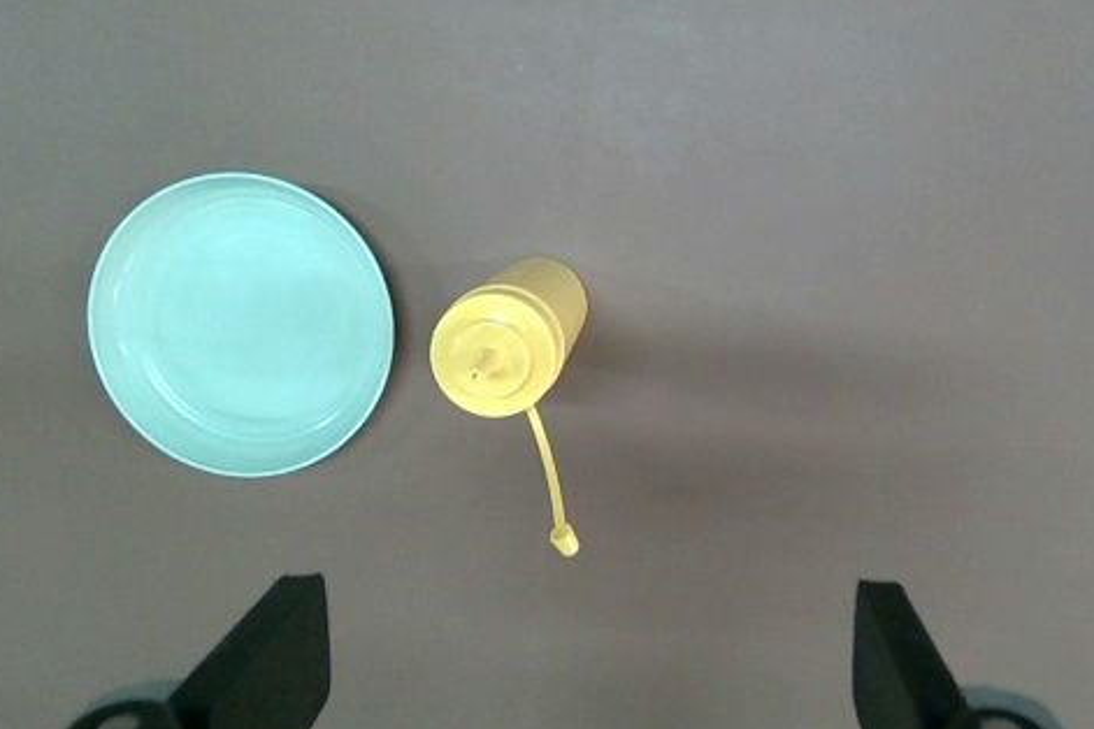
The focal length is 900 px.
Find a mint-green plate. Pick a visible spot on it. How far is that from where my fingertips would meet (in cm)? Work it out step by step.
Where the fingertips would meet: pixel (599, 602), depth ≈ 16.4 cm
Mint-green plate: pixel (242, 319), depth ≈ 59.1 cm
Forward = object depth - fingertip depth = 59.1 - 16.4 = 42.7 cm
Right of the fingertips ≈ -26.4 cm
Down from the fingertips ≈ -3.1 cm
Distance = √(forward² + right² + down²) = √(42.7² + (-26.4)² + (-3.1)²) = 50.3 cm
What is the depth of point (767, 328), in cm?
59.5
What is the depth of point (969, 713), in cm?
10.9
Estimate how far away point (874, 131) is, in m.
0.582
